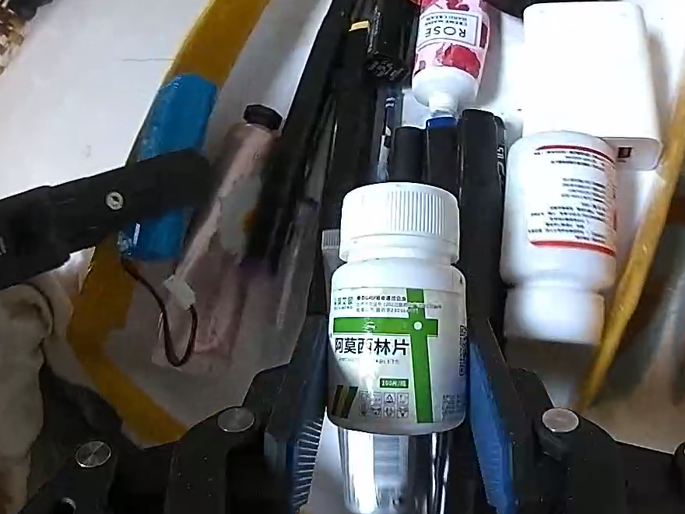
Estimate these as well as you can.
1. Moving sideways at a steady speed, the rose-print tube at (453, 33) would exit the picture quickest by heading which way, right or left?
right
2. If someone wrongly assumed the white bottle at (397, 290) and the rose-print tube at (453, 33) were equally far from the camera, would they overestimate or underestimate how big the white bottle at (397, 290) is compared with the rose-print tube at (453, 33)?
overestimate
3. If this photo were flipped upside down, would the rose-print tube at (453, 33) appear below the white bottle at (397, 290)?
yes
